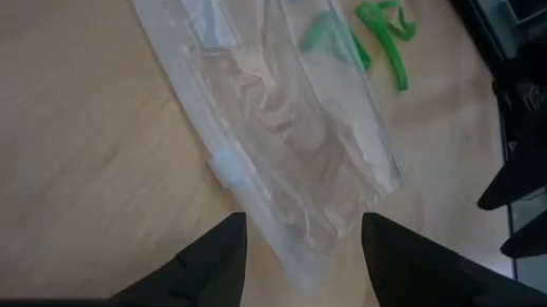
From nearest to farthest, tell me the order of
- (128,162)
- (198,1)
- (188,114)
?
1. (128,162)
2. (188,114)
3. (198,1)

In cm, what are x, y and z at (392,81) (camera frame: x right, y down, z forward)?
(9.1, -5.5, 26.2)

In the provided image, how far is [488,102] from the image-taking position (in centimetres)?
46.5

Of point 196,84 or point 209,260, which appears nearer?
point 209,260

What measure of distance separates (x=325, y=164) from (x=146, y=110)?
92mm

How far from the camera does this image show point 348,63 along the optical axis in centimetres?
22.1

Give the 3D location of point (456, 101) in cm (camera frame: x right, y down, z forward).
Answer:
(19.3, -5.5, 36.2)

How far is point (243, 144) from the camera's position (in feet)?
0.45

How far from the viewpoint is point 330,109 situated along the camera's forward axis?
0.19m

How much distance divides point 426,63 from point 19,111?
0.33m

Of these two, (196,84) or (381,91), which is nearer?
(196,84)

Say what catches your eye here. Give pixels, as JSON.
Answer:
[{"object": "clear zip bag", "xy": [291, 134]}]

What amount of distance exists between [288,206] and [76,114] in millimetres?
86

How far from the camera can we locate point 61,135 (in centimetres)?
9.3

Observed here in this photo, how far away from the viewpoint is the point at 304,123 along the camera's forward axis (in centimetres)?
17.0

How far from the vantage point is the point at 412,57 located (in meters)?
0.31

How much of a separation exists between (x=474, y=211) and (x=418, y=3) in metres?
0.23

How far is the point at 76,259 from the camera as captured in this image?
86 mm
